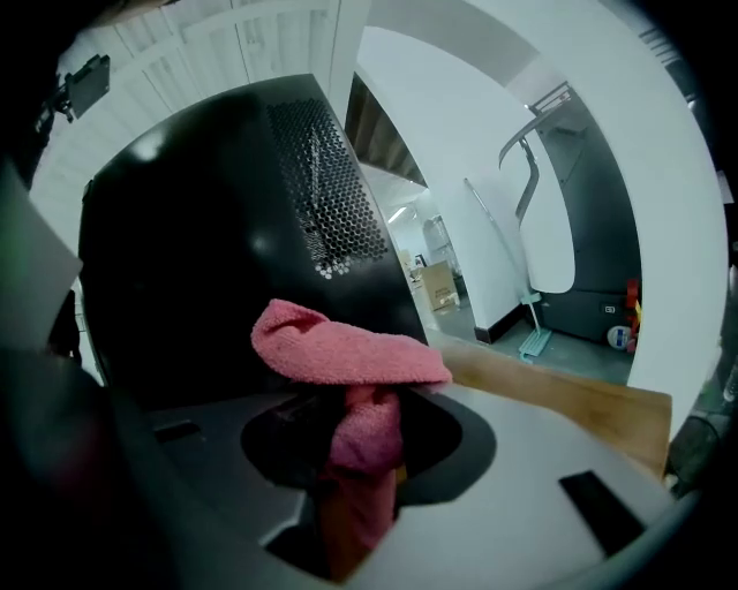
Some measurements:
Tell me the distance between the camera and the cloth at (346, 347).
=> 0.086 m
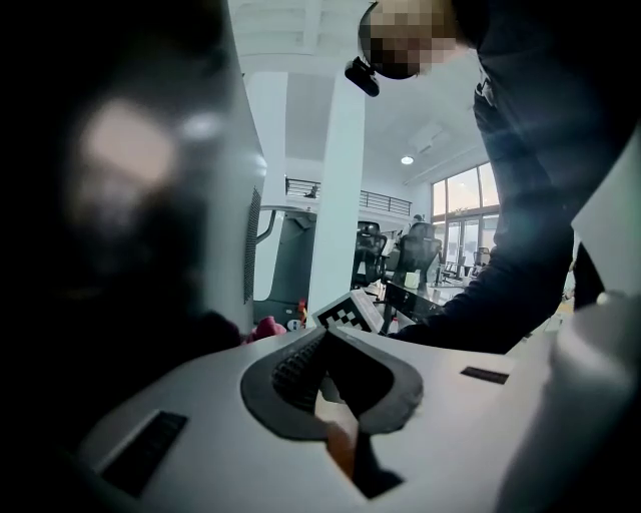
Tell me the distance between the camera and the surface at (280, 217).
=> 1.219 m
